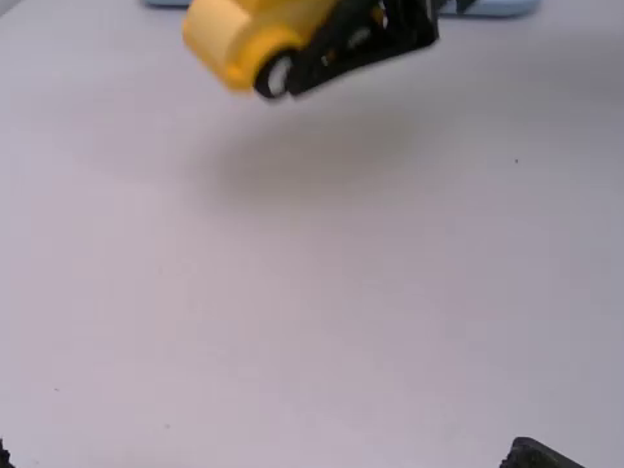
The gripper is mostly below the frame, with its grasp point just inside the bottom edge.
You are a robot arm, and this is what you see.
(1) How much must you move, and which ways, to put your fingers on the wheel at (273, 74)?
Solution: 1.1 cm to the right, 5.6 cm up and 19.3 cm forward
